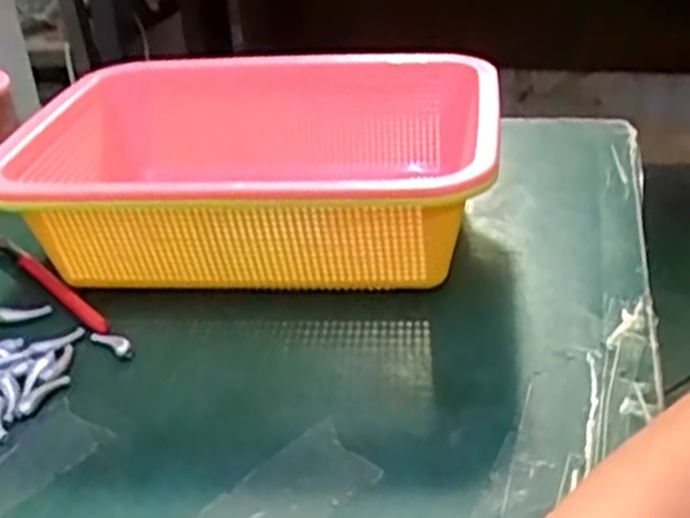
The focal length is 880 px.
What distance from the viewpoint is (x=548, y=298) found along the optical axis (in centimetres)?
45.6

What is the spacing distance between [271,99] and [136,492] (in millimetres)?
292

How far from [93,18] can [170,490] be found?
1418 millimetres

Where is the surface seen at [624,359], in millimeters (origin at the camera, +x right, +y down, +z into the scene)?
(131, 47, 406)

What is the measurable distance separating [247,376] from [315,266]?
0.072m

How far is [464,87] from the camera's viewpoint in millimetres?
528

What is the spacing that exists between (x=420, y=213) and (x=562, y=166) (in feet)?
0.687

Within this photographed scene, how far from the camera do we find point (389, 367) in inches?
16.32

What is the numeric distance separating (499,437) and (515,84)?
5.972ft

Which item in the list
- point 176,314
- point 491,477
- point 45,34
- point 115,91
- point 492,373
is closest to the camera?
point 491,477

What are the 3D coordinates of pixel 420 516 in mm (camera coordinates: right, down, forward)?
(29, 99, 337)

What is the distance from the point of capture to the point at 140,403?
41.2 centimetres

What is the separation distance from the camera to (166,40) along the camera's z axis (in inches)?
77.07

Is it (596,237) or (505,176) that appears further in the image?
(505,176)

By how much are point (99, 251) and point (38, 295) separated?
2.14 inches

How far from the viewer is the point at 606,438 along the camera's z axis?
1.211ft

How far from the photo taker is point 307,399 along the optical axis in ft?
1.320

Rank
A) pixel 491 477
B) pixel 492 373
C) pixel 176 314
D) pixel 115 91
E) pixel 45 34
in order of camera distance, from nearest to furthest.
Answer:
pixel 491 477 → pixel 492 373 → pixel 176 314 → pixel 115 91 → pixel 45 34

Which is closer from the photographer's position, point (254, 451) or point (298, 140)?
point (254, 451)

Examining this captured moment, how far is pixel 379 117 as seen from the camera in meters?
0.594

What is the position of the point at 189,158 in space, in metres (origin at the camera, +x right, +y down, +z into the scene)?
(-0.103, -0.067, 0.590)

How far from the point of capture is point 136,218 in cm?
44.7

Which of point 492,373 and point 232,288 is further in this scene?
point 232,288
